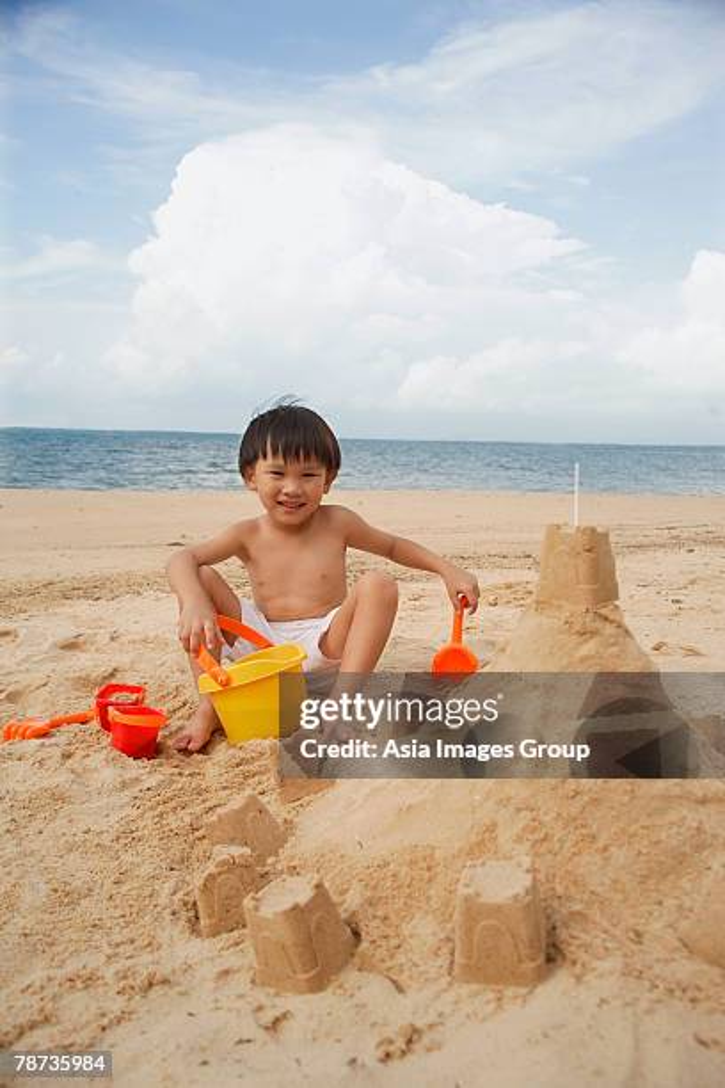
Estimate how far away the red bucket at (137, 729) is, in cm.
262.3
